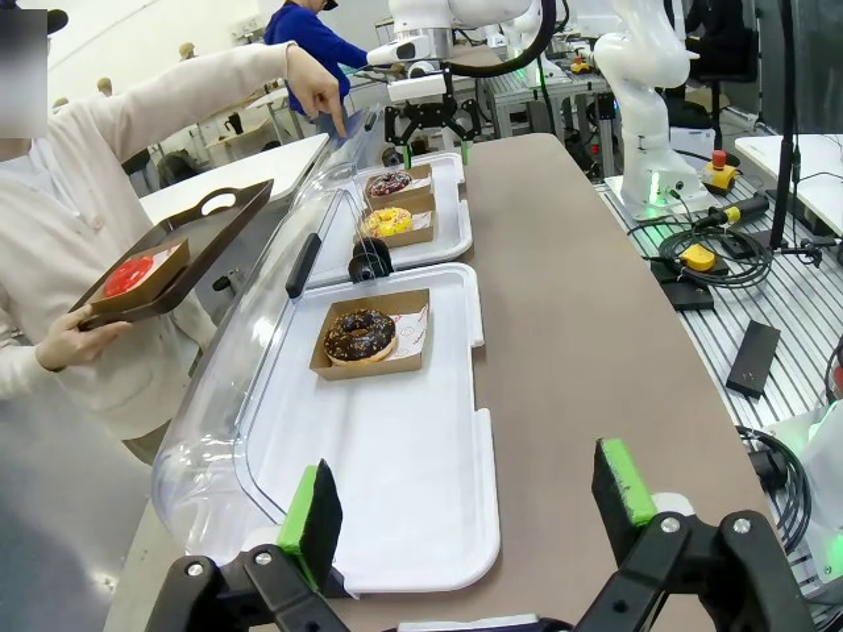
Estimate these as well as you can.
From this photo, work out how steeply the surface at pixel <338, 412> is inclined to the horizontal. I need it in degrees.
1
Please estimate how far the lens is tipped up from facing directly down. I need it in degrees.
53
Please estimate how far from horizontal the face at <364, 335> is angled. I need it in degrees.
3
